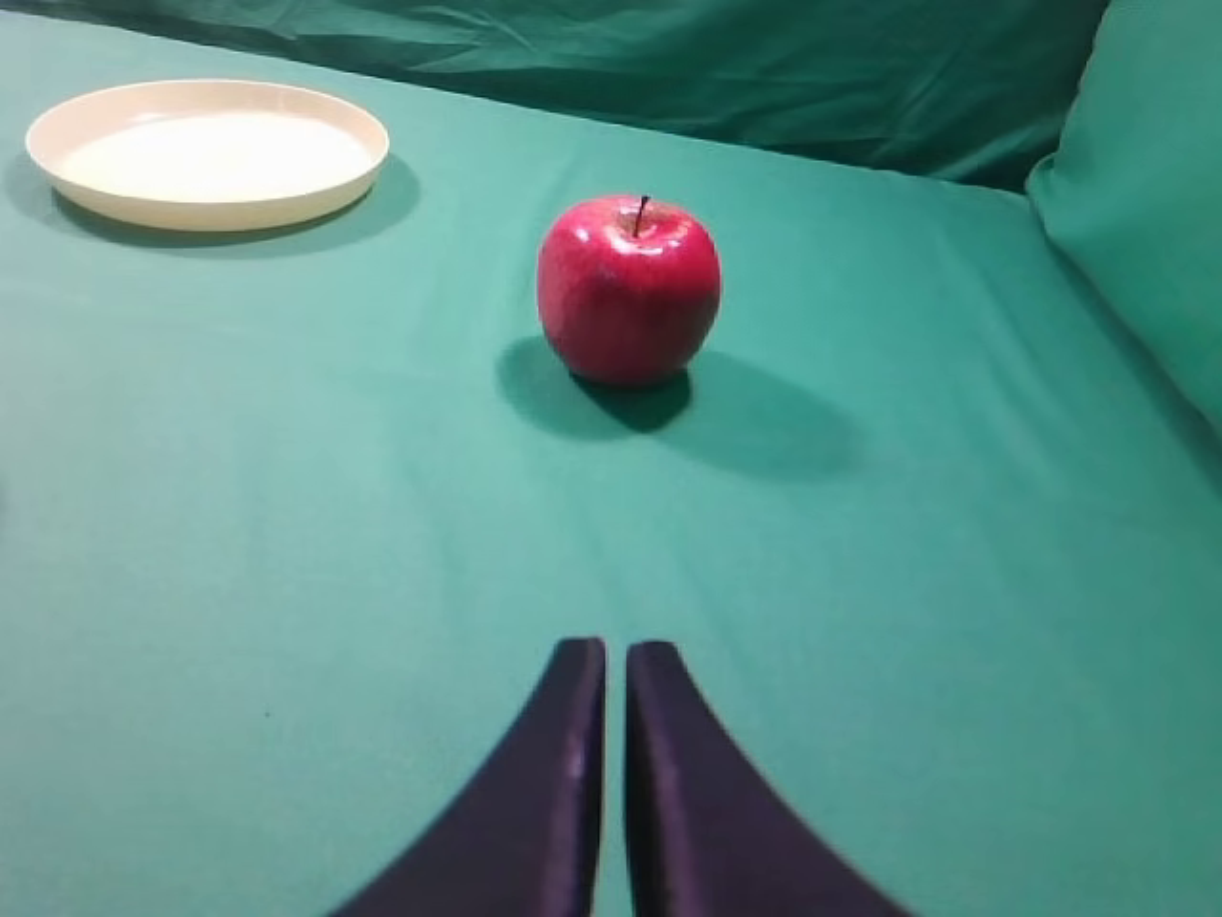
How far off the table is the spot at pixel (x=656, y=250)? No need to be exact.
7 cm
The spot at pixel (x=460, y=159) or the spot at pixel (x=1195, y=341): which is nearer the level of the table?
the spot at pixel (x=460, y=159)
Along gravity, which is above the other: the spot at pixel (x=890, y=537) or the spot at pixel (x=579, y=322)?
the spot at pixel (x=579, y=322)
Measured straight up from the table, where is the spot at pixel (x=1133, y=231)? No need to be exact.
5 cm
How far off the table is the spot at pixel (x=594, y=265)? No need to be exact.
6 cm
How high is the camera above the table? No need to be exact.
23 cm
